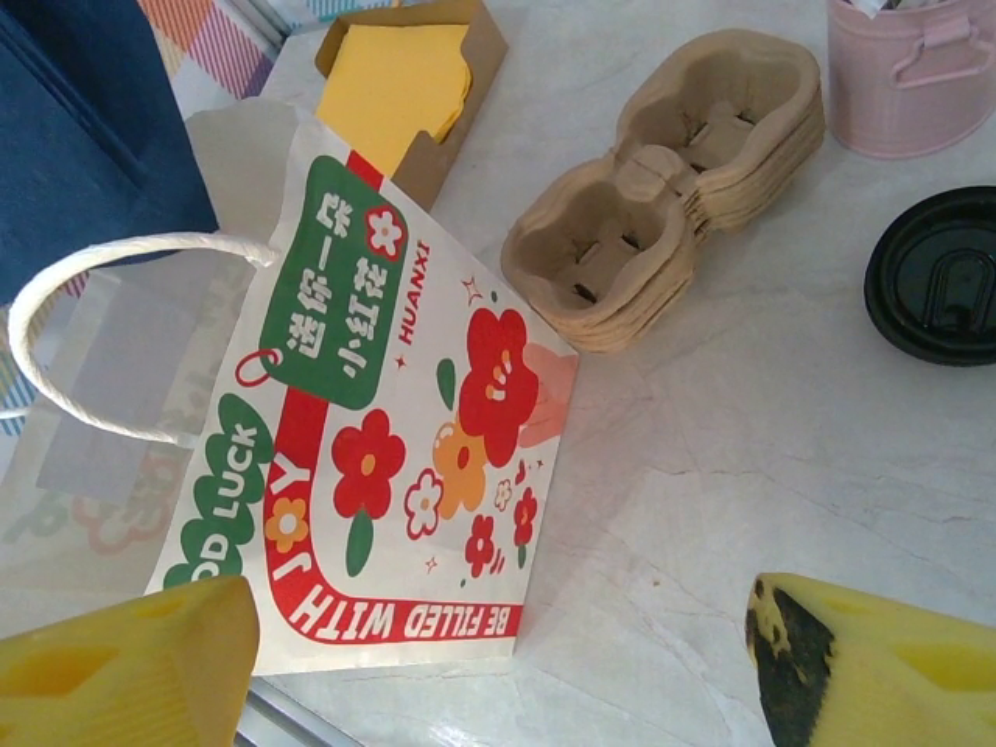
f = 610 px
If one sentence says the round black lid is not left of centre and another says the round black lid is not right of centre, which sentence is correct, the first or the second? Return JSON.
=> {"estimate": "the first"}
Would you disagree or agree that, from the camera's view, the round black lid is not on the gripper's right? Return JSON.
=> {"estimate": "disagree"}
